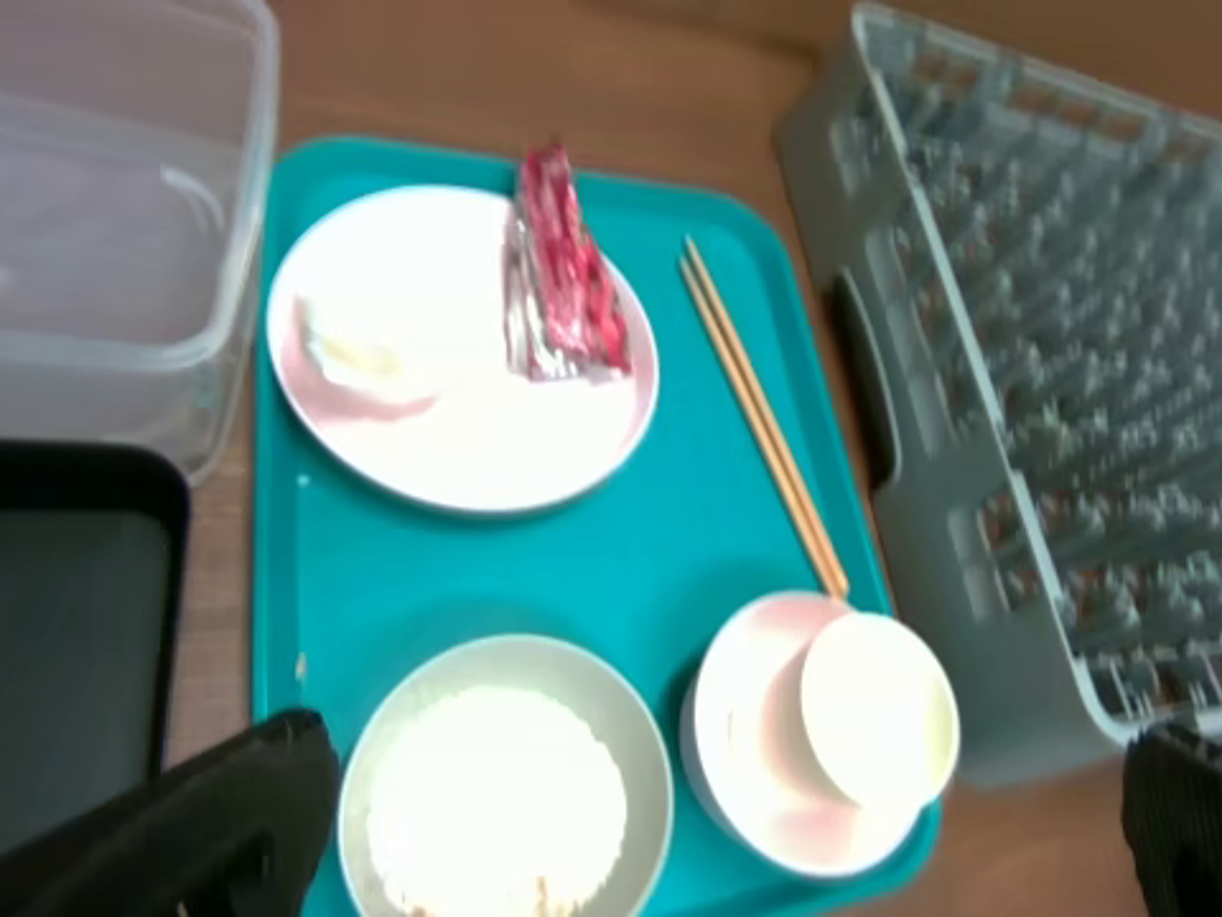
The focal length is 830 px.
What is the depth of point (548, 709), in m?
0.351
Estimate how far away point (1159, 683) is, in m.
0.537
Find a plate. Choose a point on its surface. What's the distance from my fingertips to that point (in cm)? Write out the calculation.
Where the fingertips would meet: pixel (724, 754), depth ≈ 9.5 cm
Plate: pixel (502, 447), depth ≈ 40.5 cm
Forward = object depth − fingertip depth = 40.5 − 9.5 = 31.0 cm
Right of the fingertips ≈ -11.2 cm
Down from the fingertips ≈ -4.1 cm
Total distance = √(forward² + right² + down²) = √(31.0² + (-11.2)² + (-4.1)²) = 33.2 cm
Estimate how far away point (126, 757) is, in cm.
29.2
